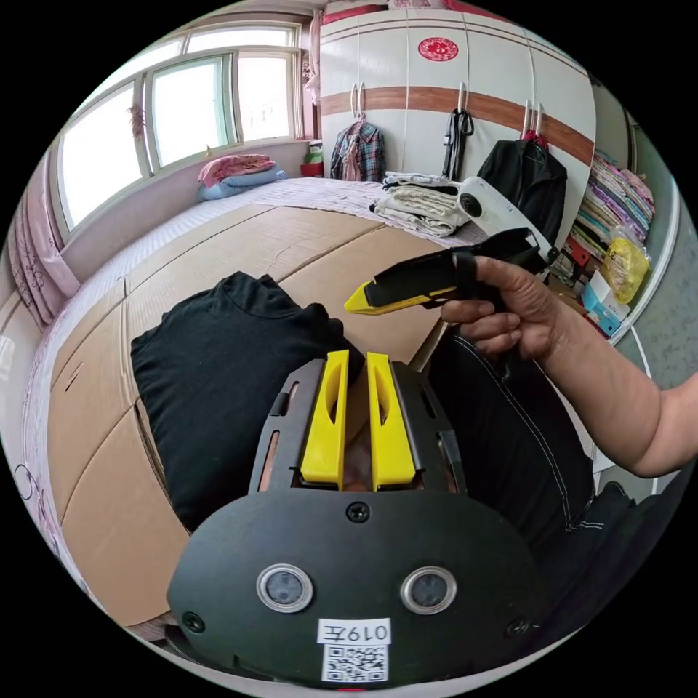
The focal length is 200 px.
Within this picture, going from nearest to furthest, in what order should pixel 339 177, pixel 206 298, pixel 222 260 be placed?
pixel 206 298 < pixel 222 260 < pixel 339 177

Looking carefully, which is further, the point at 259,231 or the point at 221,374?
the point at 259,231

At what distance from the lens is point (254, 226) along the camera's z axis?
0.657 m

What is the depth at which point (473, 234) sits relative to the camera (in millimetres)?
675

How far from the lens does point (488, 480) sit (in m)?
0.261

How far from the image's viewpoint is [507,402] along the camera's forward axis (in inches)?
10.01

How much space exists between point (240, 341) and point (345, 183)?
5.180 feet

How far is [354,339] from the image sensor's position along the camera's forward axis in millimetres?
312

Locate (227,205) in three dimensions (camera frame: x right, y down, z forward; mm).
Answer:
(-893, -1075, 1087)

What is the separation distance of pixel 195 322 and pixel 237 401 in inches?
8.77

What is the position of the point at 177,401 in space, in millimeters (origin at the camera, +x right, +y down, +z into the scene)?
(-242, 67, 219)

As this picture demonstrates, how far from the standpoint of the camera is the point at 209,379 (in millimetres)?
239

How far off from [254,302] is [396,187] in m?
0.729

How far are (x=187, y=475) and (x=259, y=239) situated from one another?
662 millimetres

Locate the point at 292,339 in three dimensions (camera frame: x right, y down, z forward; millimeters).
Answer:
(-73, -18, 248)

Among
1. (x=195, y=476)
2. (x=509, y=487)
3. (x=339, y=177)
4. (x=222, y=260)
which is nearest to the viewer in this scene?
(x=195, y=476)

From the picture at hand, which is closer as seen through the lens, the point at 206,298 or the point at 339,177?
the point at 206,298

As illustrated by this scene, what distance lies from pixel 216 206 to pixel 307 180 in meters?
0.818

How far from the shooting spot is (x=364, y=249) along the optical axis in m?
0.489

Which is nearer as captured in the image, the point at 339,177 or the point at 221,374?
the point at 221,374

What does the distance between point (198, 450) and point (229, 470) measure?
48 millimetres

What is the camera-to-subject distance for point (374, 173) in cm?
167.5

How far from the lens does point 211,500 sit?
0.468ft
